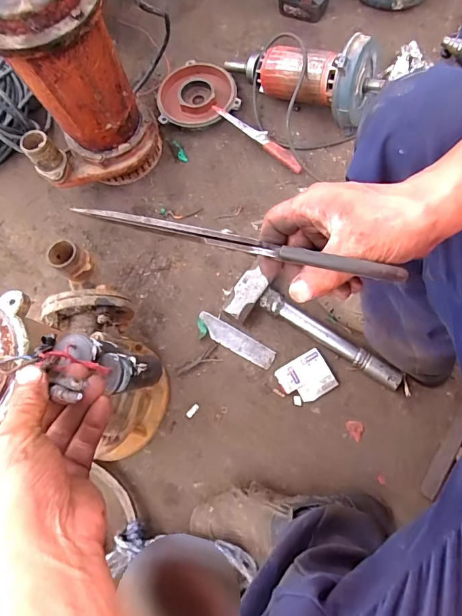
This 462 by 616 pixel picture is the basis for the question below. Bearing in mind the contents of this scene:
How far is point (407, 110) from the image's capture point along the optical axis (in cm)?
32.0

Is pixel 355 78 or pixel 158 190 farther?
pixel 158 190

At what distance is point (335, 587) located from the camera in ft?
1.086

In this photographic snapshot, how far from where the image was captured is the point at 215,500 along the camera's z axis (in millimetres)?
691

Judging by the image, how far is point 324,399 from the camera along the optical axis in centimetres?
71.8

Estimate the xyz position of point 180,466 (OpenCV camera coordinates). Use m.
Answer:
(-0.079, 0.244, 0.732)

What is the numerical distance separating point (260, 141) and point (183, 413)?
54.6 cm

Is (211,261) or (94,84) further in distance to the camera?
(211,261)

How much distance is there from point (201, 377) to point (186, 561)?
24.9cm

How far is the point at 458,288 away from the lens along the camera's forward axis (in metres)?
0.383

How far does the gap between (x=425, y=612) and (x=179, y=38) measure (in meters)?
1.102

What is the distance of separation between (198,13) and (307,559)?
44.87 inches

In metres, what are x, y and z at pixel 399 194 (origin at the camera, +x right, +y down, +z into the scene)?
(0.111, -0.076, 0.258)

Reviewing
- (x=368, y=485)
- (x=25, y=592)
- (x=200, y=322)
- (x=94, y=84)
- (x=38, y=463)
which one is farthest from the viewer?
(x=200, y=322)

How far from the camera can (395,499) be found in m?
0.673

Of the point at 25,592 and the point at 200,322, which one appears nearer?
the point at 25,592

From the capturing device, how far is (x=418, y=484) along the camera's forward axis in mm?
667

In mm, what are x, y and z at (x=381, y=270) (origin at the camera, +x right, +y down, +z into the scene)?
(93, -24, 248)

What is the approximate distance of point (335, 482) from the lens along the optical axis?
2.295ft

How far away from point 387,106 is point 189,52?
2.661ft

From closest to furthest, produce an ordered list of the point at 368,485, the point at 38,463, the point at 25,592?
the point at 25,592 → the point at 38,463 → the point at 368,485

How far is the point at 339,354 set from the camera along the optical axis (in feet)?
2.364

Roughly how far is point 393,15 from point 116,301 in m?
0.925
